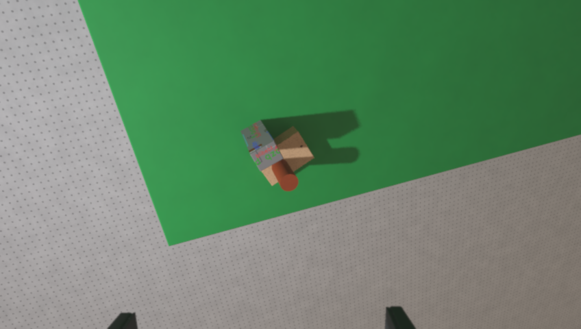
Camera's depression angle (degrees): 63
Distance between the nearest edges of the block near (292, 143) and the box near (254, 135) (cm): 1
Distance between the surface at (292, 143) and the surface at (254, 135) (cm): 7
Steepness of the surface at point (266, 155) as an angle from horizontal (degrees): 0
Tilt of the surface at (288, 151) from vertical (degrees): 90
